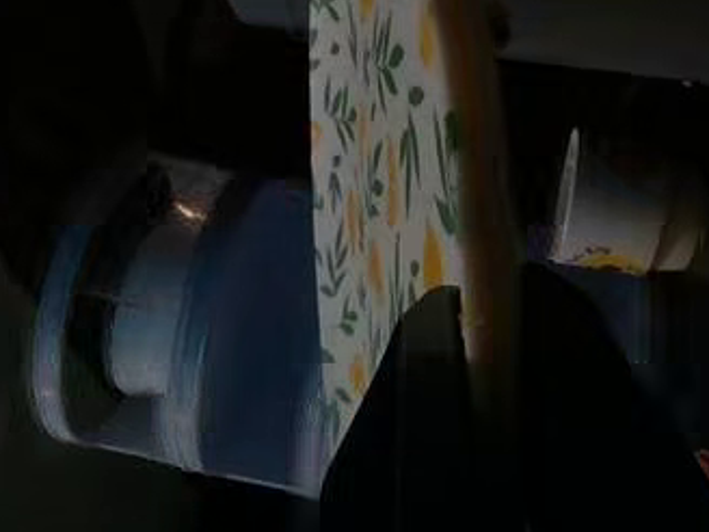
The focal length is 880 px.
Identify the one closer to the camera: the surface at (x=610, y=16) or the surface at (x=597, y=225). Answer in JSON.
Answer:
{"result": "surface at (x=610, y=16)"}
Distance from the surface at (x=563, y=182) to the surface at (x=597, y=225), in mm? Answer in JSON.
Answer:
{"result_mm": 80}
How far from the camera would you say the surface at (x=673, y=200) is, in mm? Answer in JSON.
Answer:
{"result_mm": 526}
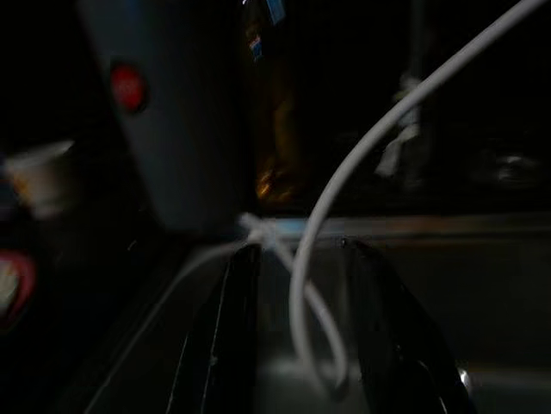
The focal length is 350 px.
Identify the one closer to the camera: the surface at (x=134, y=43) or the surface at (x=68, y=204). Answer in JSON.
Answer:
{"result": "surface at (x=134, y=43)"}
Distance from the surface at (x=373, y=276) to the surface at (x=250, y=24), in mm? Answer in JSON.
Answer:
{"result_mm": 328}
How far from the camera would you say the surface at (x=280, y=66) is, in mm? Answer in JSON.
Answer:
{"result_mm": 365}
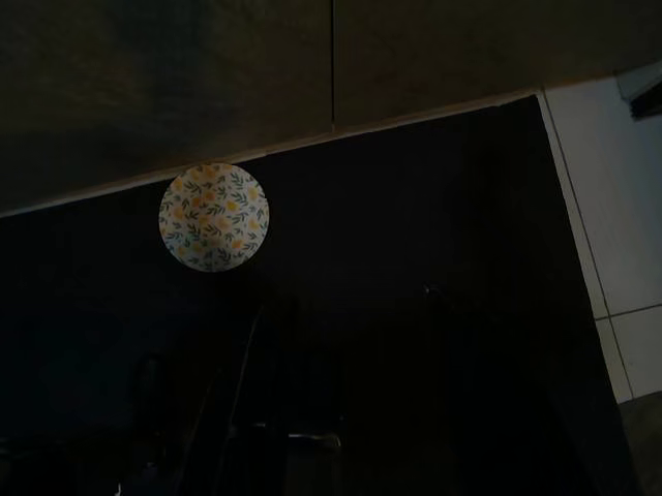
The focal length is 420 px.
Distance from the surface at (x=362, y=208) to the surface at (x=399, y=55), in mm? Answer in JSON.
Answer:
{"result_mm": 280}
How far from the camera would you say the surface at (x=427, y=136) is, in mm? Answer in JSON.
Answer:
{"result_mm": 722}
